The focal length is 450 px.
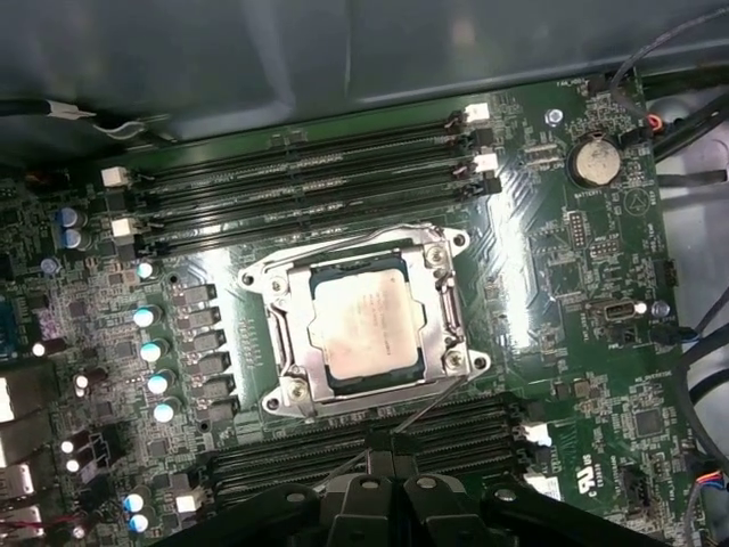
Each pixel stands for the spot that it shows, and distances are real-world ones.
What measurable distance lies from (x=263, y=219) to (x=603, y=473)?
196 millimetres

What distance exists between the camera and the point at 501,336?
20.5cm

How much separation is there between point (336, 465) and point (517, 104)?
0.592 feet

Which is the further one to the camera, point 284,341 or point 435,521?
point 284,341

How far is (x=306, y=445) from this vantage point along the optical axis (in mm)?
200

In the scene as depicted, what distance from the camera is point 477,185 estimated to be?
7.56 inches

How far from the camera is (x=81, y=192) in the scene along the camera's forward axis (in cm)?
19.4

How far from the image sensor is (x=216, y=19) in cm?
11.6

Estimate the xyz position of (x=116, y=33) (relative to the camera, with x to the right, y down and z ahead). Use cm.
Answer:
(-6.4, -6.4, 11.5)

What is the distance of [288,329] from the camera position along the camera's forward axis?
0.641 ft

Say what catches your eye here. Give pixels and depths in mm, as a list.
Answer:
- cpu (361,326): 194 mm

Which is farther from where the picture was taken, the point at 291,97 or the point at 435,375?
the point at 435,375

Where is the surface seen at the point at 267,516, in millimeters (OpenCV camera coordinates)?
(-21, 51, 97)

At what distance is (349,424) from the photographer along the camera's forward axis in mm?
202

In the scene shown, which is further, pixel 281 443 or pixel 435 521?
pixel 281 443

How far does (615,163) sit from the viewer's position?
19.8 centimetres

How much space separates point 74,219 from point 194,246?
0.161 ft

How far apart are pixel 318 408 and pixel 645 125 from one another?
7.35 inches
